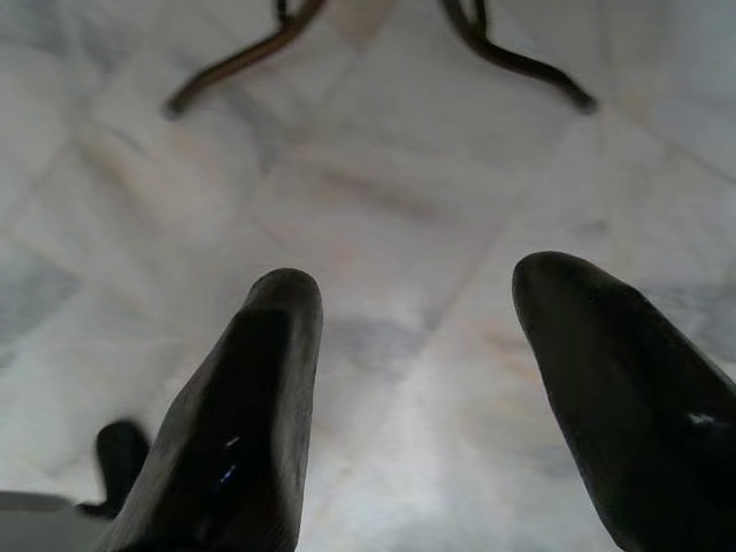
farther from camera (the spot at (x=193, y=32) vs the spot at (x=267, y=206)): The spot at (x=193, y=32)
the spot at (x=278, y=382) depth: 6.2 cm
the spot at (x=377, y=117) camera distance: 72.5 cm
